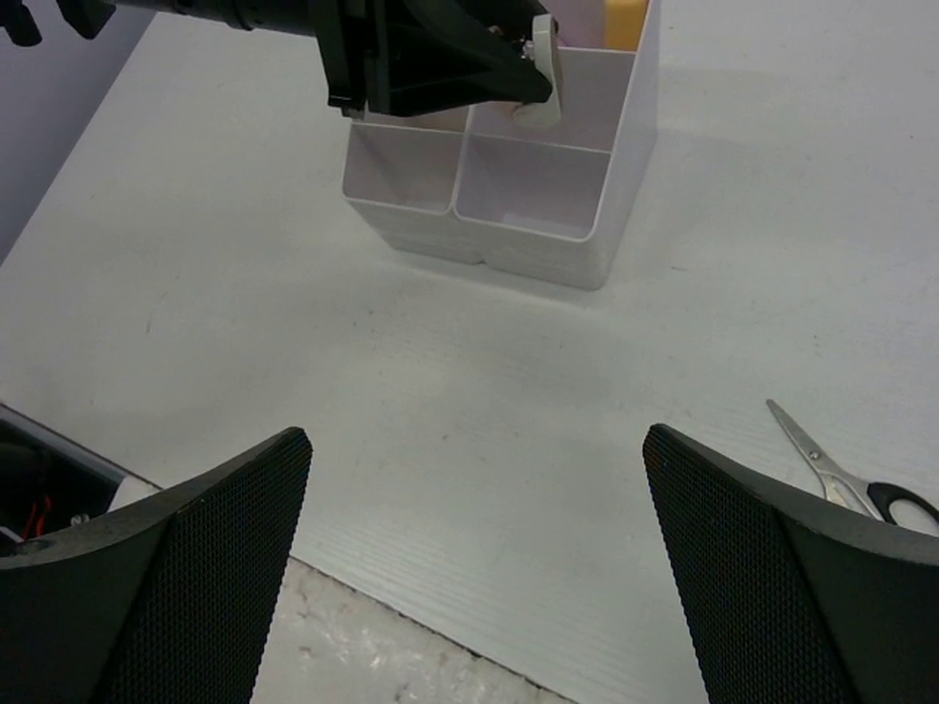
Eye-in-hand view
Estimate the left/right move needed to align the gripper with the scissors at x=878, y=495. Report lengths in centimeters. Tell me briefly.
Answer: Probably 21.2 centimeters to the right.
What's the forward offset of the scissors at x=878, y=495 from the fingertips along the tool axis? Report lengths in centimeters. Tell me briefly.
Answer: 5.8 centimeters in the pointing direction.
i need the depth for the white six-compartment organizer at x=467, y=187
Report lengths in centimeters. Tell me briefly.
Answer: Close to 37.1 centimeters.
